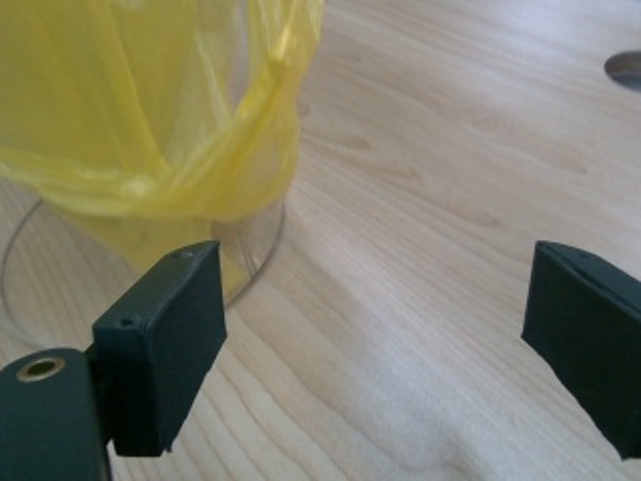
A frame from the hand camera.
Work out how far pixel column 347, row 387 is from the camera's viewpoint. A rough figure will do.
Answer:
~16 centimetres
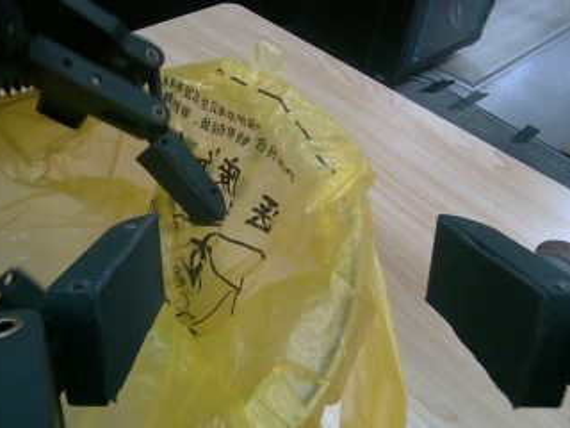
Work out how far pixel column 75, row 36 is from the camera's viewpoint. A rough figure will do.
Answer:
~13 centimetres
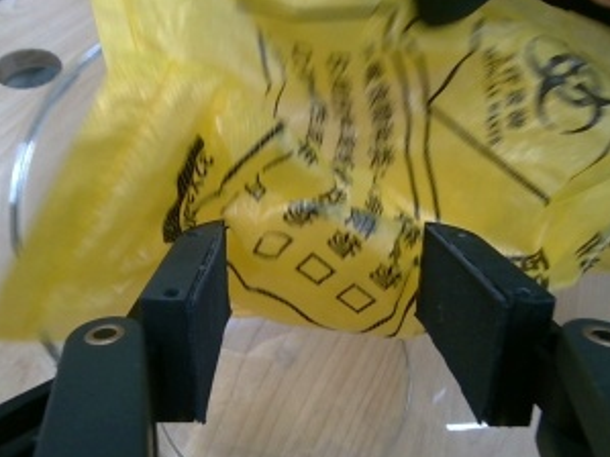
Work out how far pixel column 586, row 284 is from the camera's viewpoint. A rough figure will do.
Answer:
~31 centimetres
